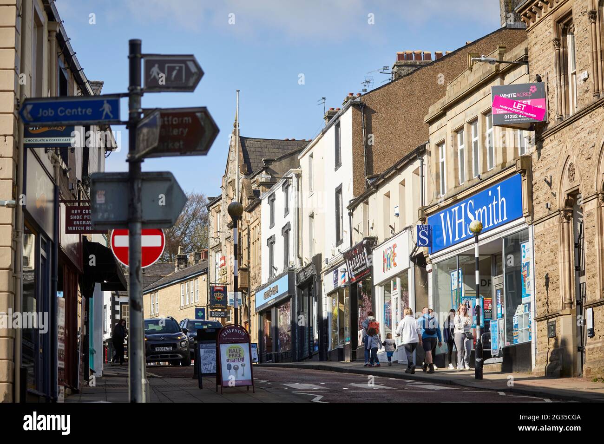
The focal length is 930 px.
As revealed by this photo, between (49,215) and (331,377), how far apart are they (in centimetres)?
914

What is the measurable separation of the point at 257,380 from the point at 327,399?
5861 mm

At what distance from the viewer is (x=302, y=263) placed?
4800cm

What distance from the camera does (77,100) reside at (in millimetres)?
9414

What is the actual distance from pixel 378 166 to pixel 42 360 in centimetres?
2529

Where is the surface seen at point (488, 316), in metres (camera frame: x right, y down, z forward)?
(5.33, 2.69, 26.64)

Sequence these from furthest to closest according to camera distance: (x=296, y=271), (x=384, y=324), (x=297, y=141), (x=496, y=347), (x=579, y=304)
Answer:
(x=297, y=141) → (x=296, y=271) → (x=384, y=324) → (x=496, y=347) → (x=579, y=304)

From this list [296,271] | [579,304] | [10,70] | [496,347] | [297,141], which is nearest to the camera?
[10,70]

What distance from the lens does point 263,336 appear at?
57.1m

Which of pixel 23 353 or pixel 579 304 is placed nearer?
pixel 23 353

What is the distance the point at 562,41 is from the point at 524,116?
1.99 meters

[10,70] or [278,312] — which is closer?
[10,70]

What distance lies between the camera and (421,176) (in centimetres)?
3155

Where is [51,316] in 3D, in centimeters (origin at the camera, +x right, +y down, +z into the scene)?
(-437, 165, 1623)

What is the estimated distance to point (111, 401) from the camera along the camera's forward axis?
15664 mm

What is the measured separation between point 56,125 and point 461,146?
20940 millimetres

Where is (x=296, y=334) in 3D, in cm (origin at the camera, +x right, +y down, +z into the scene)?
(-30, 586, 4869)

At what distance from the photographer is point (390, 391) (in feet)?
58.3

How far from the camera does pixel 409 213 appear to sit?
32656mm

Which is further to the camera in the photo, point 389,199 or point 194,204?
point 194,204

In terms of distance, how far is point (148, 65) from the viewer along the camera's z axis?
9062mm

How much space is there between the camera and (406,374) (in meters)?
23.9

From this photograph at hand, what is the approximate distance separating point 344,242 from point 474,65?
47.4 feet
